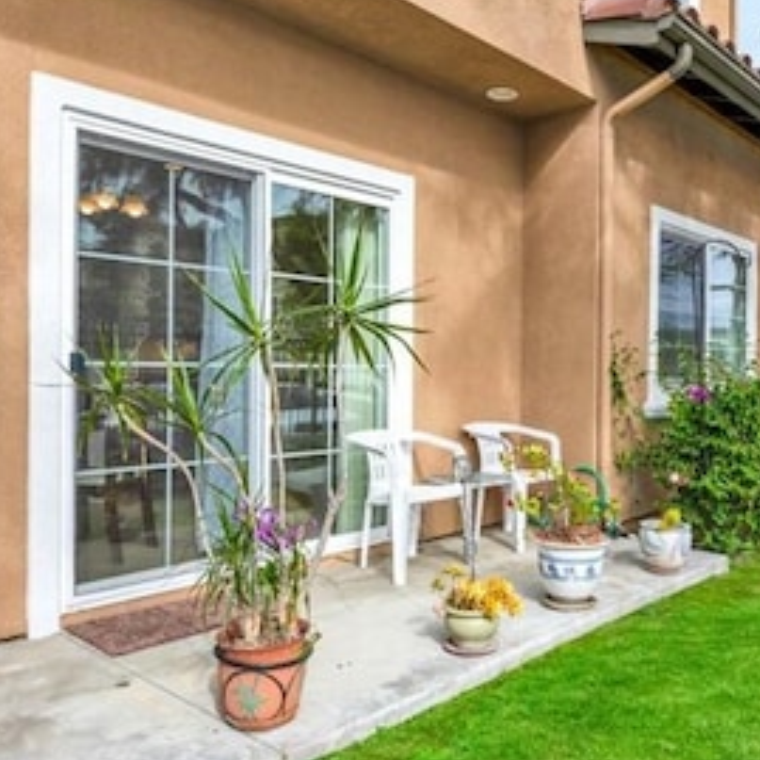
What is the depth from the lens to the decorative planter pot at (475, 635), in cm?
409.0
